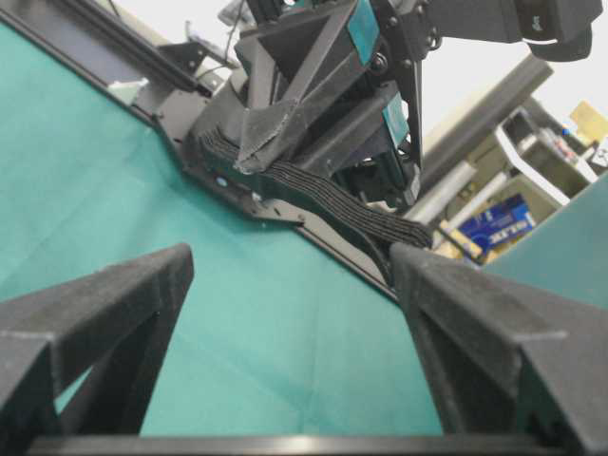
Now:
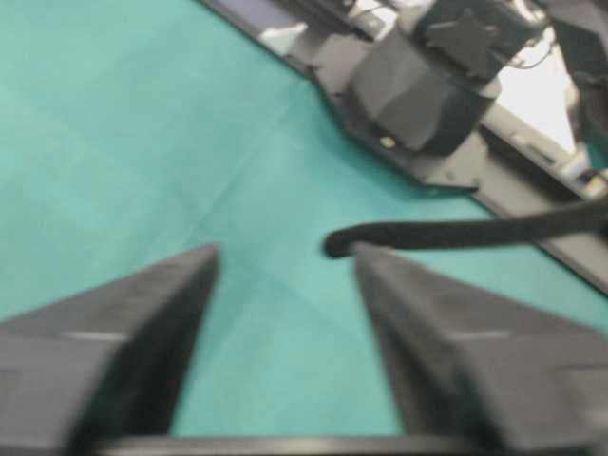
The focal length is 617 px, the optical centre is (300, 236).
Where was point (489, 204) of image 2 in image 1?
[314, 238]
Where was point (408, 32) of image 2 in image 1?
[238, 89]
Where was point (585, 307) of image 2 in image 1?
[394, 322]
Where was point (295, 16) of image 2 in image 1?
[142, 72]
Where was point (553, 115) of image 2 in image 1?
hidden
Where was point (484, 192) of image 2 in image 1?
[307, 227]
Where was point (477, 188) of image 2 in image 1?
[302, 223]
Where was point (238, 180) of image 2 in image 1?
[82, 209]
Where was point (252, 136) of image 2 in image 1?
[96, 172]
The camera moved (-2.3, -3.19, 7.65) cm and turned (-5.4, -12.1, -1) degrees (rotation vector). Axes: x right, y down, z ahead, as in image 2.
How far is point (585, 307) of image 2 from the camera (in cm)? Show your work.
In image 1: (394, 322)
Lens distortion: small
Corrected for the turn = (394, 322) rotated by (5.4, 12.1, 1) degrees = (531, 269)
Shift in x = 531 - 585 = -54 px
Pixels from centre = 531 - 300 = 231 px
Depth = (focal length * move right - pixels from centre * move ahead) / shift = (617 * (-2.3) - 231 * 7.65) / (-54) = (-1419.1 - 1767.15) / (-54) = -3186.25 / (-54) = 59.0 cm
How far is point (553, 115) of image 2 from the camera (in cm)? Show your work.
In image 1: hidden, so can't triangulate
Estimated depth: about 109.6 cm
